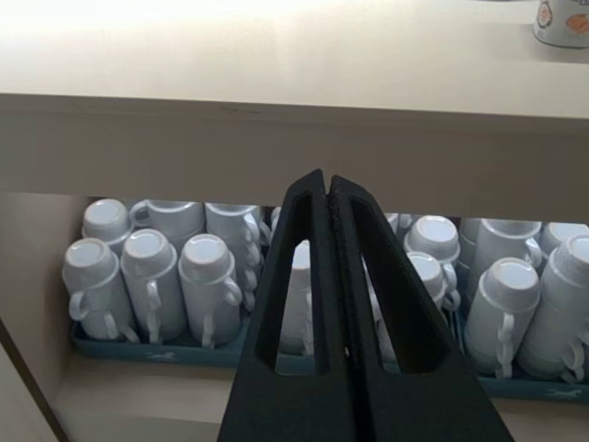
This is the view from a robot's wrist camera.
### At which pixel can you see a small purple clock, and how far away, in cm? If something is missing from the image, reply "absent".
absent

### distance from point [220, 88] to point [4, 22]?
23.0cm

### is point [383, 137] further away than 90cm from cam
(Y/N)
N

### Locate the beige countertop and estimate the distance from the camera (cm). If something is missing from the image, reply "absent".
[201, 38], 48.8cm

